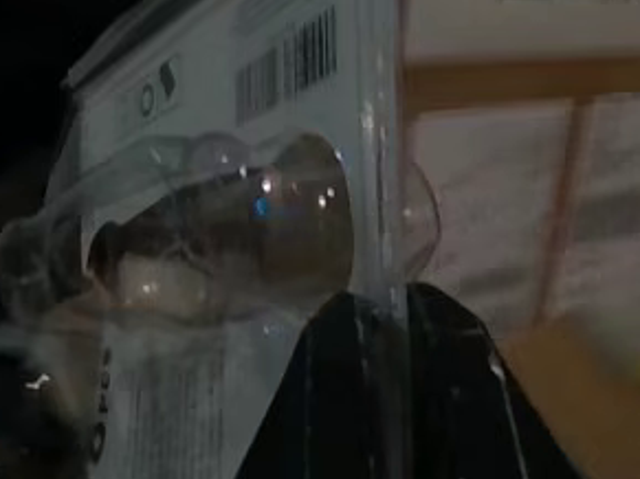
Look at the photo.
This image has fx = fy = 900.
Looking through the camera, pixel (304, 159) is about 0.14 m away.
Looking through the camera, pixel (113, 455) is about 0.22 m away.
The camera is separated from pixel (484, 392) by 0.09 m.
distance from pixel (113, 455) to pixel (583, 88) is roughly 0.35 m
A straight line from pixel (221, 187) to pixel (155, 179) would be 0.03 m long.
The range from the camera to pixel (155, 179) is 0.19 m.
